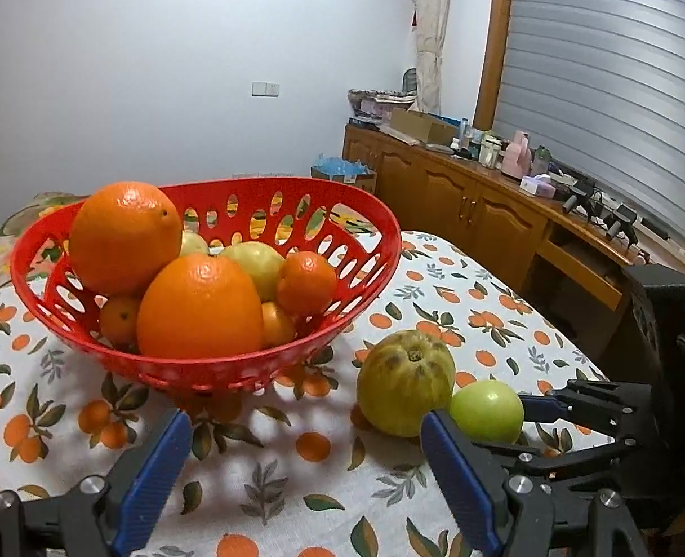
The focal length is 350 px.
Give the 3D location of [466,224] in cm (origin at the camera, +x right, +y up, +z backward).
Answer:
(56.9, 25.7, -150.7)

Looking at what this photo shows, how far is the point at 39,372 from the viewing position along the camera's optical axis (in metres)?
0.179

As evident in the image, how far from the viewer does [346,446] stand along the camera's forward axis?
7.53 inches

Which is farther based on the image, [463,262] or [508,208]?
[508,208]

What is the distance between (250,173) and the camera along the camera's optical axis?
7.004 feet

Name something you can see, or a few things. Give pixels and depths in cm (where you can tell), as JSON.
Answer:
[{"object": "wooden sideboard", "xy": [469, 200], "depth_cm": 147.3}, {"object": "red perforated basket", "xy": [368, 284]}, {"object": "larger yellow-green guava", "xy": [403, 383], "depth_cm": 17.3}, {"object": "smaller green apple", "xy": [488, 410], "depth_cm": 17.5}, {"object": "white cloth", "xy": [289, 544], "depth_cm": 13.2}]

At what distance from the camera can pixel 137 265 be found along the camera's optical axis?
0.573ft

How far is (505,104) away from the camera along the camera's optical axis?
166.4 cm

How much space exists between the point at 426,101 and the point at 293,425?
86.74 inches

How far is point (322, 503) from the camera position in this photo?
0.156 meters

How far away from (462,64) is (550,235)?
1.308 metres

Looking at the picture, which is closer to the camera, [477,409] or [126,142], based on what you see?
[477,409]

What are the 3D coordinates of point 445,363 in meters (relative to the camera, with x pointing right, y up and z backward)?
(0.058, -0.046, -0.183)

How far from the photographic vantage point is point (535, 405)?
19.6 centimetres

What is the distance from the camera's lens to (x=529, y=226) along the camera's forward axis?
1.225 meters

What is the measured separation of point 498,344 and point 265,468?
241 millimetres

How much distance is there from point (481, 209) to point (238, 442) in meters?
1.470

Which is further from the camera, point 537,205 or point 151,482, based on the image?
point 537,205
